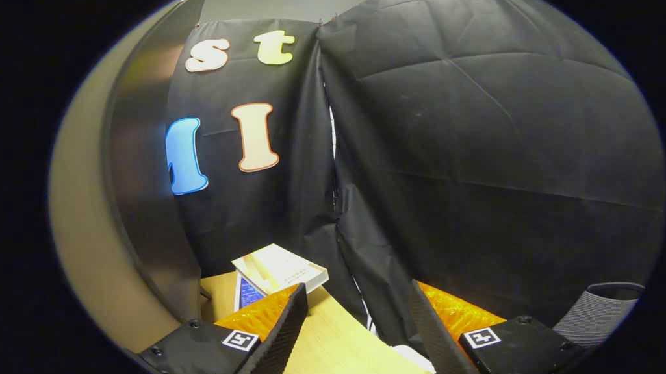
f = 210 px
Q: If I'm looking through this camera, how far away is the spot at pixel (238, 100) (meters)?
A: 0.677 meters
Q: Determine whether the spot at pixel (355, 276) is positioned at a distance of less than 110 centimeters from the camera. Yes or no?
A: yes
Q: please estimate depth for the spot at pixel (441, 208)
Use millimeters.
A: 500 millimeters
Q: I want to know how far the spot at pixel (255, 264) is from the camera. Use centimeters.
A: 53.3 centimeters
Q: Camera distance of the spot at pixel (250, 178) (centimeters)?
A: 73.2 centimeters
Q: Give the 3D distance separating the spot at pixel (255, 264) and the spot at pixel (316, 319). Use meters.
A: 0.248 meters
